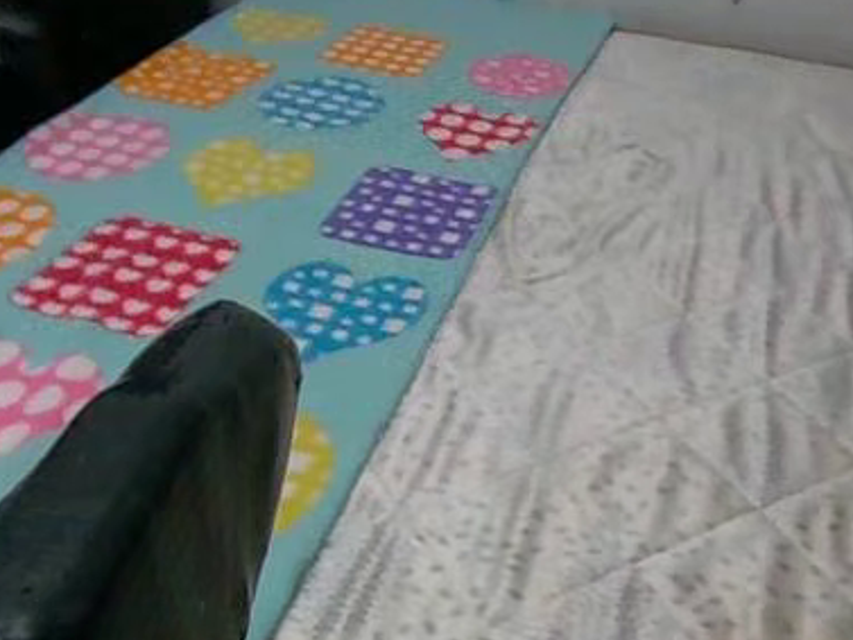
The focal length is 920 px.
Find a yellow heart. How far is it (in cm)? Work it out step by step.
Position in the image: (234, 170)
Edges: (189, 177), (310, 156)
Span in pixels = √((310 − 189)² + (177 − 156)²) = 123 px
True span ≈ 11.8 cm
Distance from the camera = focal length × true span / span in pixels = 920 × 11.8 / 123 = 88.3 cm
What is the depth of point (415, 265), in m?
0.791
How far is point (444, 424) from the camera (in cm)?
63.5
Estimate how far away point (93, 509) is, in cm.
6.2
